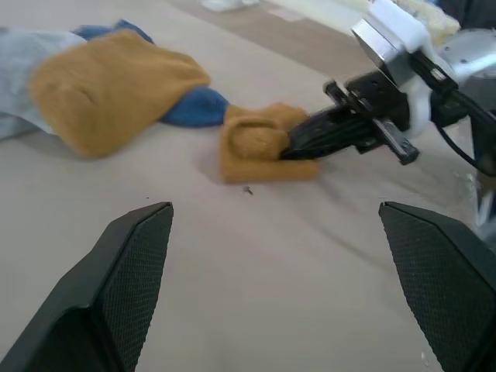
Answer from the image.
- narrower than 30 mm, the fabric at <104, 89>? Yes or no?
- No.
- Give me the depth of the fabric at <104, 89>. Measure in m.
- About 0.217 m.
